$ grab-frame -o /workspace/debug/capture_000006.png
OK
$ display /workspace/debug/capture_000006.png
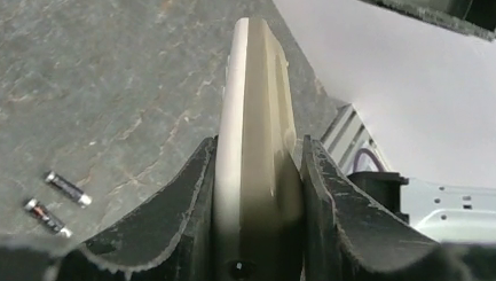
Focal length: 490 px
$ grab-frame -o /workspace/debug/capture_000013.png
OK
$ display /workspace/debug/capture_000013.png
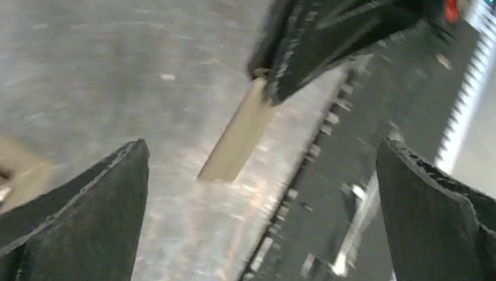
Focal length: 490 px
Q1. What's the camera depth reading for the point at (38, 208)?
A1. 3.8in

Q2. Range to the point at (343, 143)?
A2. 16.6in

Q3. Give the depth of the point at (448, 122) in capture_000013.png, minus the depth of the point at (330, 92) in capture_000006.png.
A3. -15.0in

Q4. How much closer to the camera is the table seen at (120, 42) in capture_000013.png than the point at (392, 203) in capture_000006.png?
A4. 5.8in

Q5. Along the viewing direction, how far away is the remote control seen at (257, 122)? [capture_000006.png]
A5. 5.1in

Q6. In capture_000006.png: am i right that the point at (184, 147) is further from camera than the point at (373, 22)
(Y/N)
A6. N

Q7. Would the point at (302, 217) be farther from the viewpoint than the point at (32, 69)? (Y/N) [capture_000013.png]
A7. Y

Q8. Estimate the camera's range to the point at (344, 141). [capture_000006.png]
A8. 31.2in

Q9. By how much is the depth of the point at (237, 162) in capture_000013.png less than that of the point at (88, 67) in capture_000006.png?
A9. 9.5in

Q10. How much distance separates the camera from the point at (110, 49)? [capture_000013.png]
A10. 14.4in

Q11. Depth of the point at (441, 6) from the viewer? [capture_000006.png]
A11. 8.2in

